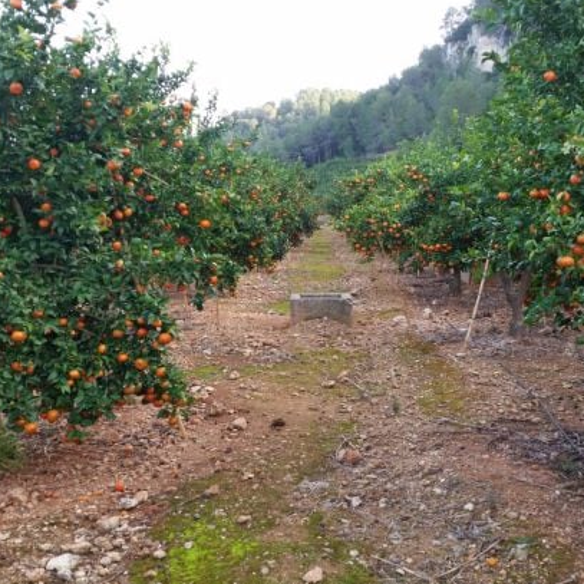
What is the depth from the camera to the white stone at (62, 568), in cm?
406.6
